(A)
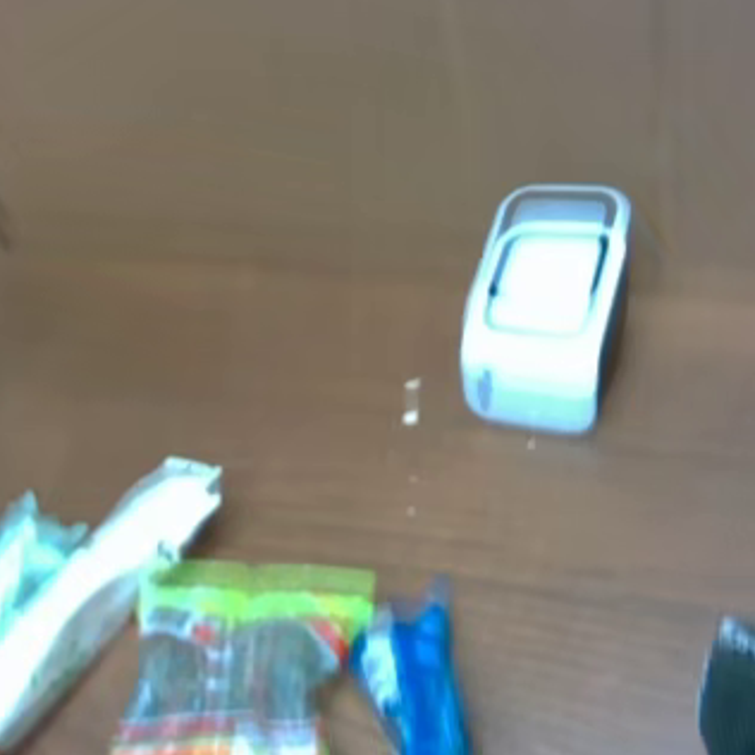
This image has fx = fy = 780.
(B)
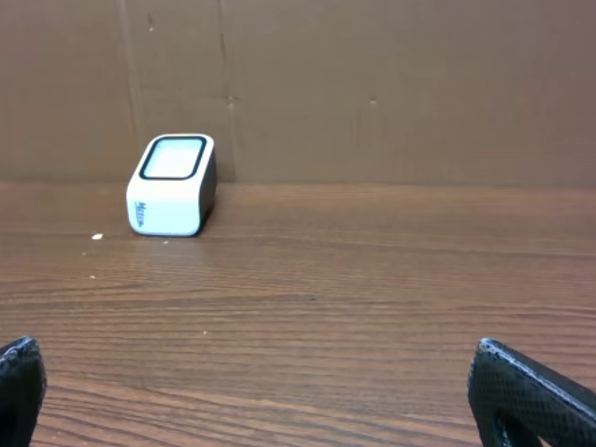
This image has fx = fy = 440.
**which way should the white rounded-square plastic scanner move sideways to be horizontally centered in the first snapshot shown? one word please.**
left

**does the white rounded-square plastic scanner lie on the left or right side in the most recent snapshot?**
left

